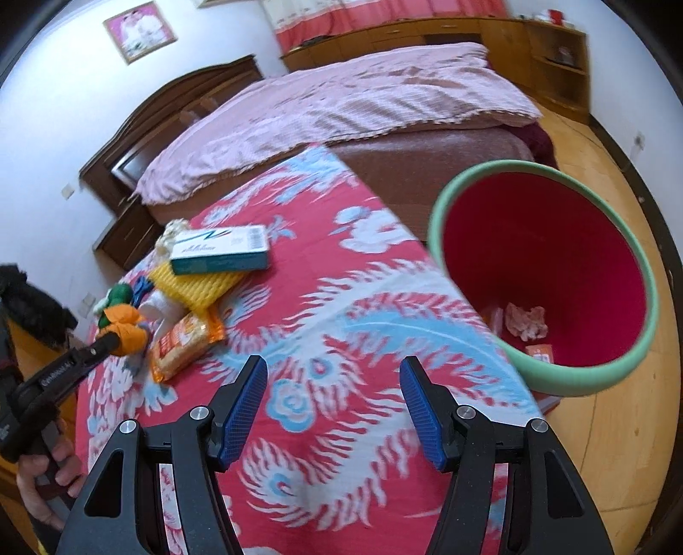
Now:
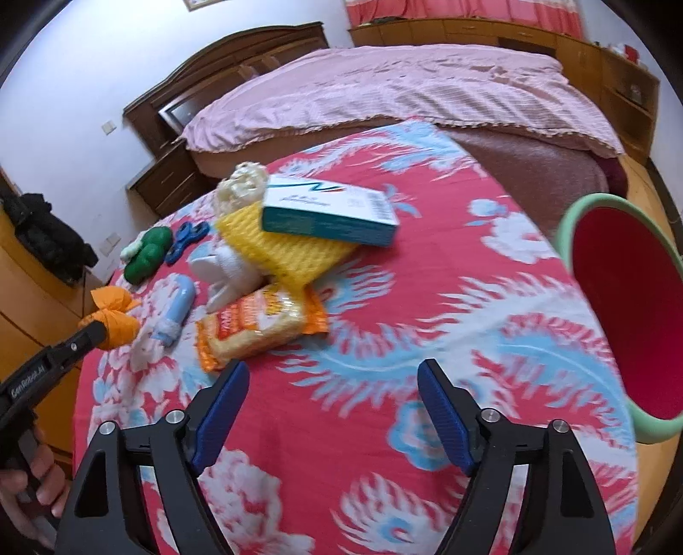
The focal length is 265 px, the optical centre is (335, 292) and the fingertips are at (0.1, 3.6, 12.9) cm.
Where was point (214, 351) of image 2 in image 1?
[159, 368]
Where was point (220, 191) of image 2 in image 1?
[158, 247]
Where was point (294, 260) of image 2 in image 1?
[194, 292]
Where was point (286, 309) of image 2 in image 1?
[196, 327]
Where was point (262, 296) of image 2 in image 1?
[183, 322]
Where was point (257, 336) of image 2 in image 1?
[181, 350]
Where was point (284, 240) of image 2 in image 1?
[190, 279]
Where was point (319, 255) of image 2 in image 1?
[212, 285]
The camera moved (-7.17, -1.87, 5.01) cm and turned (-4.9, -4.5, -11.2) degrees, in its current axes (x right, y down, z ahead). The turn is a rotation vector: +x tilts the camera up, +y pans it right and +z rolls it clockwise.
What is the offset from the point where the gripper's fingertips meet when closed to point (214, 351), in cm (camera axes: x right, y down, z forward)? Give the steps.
Same point in image 1: (159, 368)
Lens distortion: too large to triangulate
Depth by eye ≈ 15.8 cm
Right of the camera ≈ -8.0 cm
Down from the camera ≈ 3.9 cm
Offset = (right, down, depth) − fingertips = (-8.0, 3.9, 15.8) − (0.1, 3.6, 12.9) = (-8.1, 0.3, 2.9) cm
Between the fingers? no
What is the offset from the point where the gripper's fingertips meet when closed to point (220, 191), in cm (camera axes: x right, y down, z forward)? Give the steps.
Same point in image 1: (158, 247)
Lens distortion: too large to triangulate
Depth by eye ≈ 25.1 cm
Right of the camera ≈ -12.4 cm
Down from the camera ≈ -10.9 cm
Offset = (right, down, depth) − fingertips = (-12.4, -10.9, 25.1) − (0.1, 3.6, 12.9) = (-12.5, -14.5, 12.2) cm
Between the fingers? no
